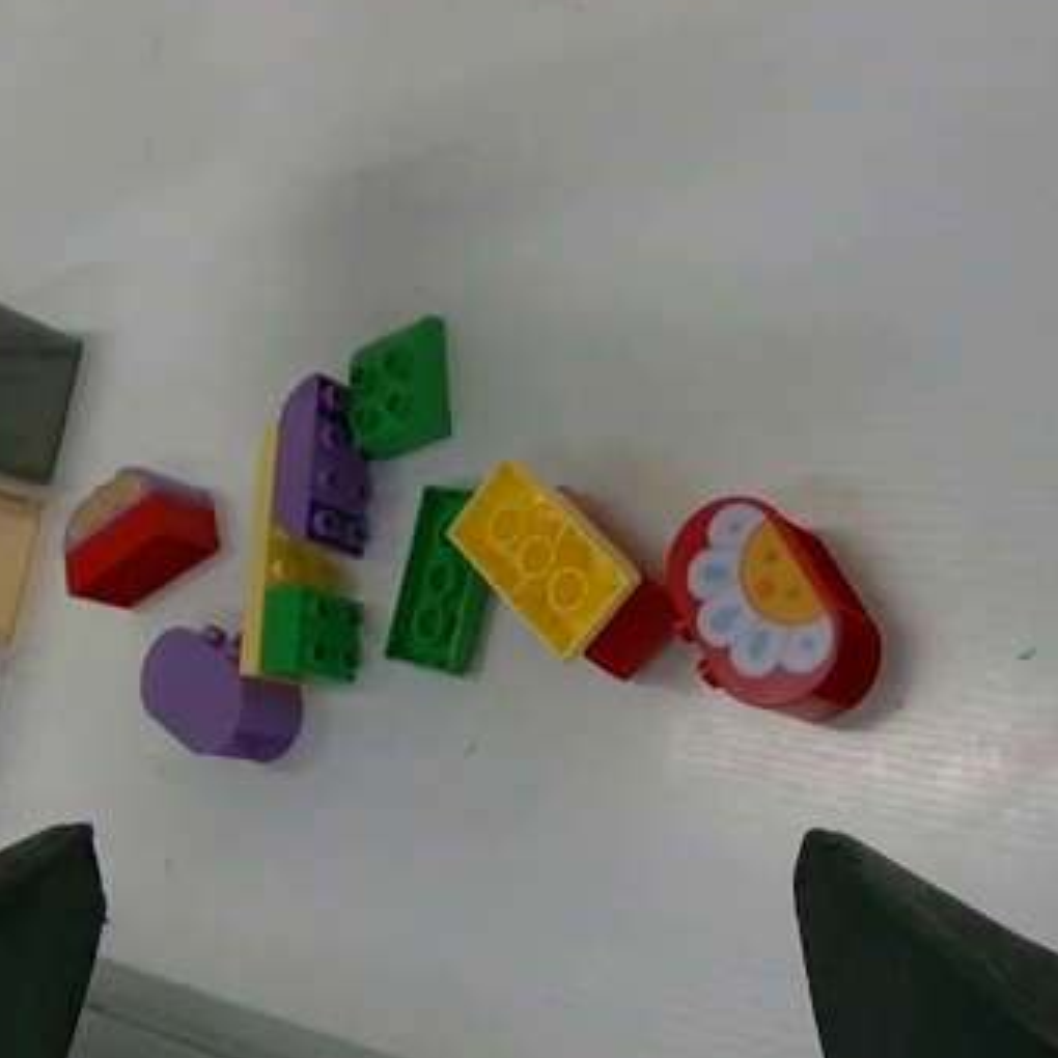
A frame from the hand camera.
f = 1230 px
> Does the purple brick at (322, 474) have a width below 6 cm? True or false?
true
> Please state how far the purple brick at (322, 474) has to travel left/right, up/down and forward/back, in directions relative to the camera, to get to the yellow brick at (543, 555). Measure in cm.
7.6 cm to the right, 3.8 cm down, 7.8 cm back
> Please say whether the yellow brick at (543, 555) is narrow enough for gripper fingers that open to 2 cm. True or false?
false
